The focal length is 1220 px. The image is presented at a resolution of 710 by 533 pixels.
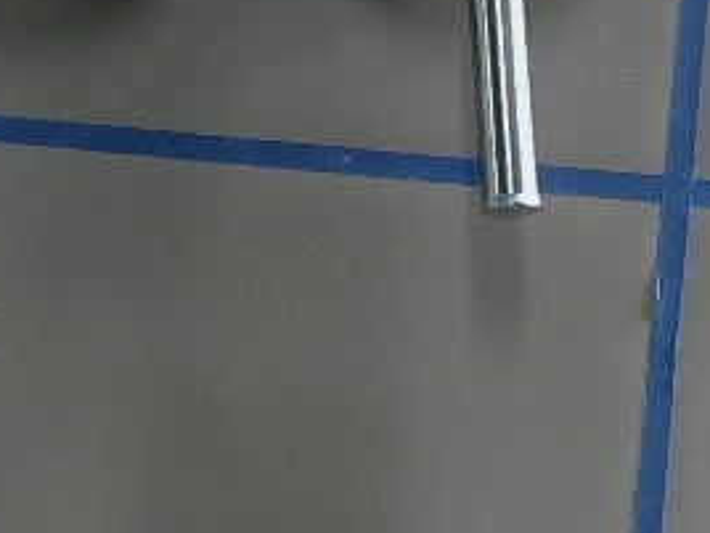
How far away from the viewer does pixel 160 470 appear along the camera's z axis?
0.441m

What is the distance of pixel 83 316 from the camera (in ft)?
1.469

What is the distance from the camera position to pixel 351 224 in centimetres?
43.9

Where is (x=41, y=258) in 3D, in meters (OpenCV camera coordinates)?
(-0.113, -0.003, 0.451)

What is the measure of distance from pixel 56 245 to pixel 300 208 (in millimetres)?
89

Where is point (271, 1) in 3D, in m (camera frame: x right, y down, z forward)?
(-0.030, -0.097, 0.447)

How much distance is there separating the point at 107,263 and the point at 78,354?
1.33 inches

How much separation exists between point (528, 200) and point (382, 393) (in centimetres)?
9.9

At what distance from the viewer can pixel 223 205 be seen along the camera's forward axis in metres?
0.444

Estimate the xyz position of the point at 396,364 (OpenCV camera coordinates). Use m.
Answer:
(0.015, 0.035, 0.434)

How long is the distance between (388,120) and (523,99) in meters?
0.071

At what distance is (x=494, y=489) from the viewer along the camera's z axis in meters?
0.428

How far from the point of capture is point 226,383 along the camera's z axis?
1.446 feet

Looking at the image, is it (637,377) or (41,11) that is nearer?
(637,377)

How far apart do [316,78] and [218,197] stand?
0.056m

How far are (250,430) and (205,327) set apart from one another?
0.132 ft

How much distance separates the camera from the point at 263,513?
436 mm

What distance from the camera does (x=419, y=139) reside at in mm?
438

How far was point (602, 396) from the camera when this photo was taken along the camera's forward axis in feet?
1.398
